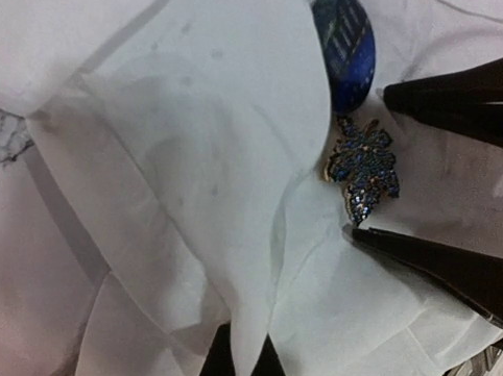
After mirroring the image left-to-right, is the round dark blue disc on the left or right side?

Left.

Judging by the camera image, is 'the gripper is not to the left of the brooch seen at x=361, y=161' true or false?

False.

